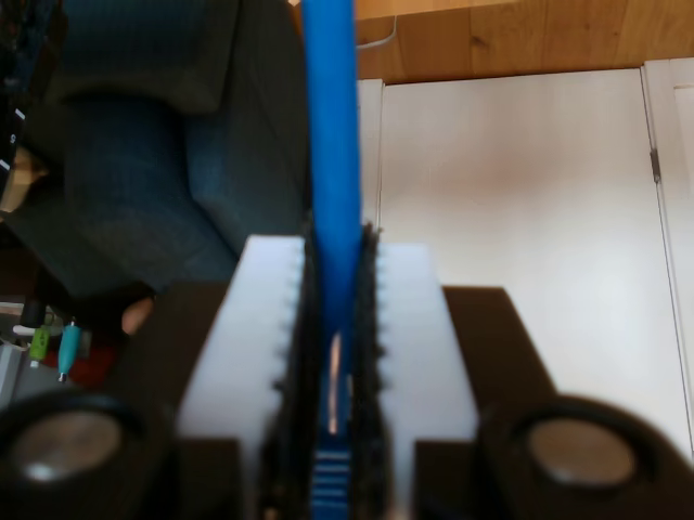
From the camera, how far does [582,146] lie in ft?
6.232

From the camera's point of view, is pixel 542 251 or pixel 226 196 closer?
pixel 226 196

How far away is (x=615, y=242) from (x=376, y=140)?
77.3 centimetres

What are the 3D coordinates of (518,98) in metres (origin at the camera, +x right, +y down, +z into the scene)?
(0.496, -0.484, 2.009)

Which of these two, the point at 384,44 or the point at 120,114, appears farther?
the point at 384,44

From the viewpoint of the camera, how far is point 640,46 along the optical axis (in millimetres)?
1846

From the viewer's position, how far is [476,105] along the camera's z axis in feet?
6.678

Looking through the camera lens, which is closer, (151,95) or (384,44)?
(151,95)

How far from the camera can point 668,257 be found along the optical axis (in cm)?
172.5

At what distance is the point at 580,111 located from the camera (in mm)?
1943

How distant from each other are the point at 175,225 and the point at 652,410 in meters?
1.204

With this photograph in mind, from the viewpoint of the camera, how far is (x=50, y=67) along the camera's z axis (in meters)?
0.526

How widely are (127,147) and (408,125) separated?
1.131 m

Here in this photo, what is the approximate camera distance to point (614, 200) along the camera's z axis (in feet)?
5.962

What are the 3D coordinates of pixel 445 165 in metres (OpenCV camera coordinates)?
(0.272, -0.280, 1.991)

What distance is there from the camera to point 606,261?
1762 mm

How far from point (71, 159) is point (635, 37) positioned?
1.494 metres

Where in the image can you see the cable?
(331,130)
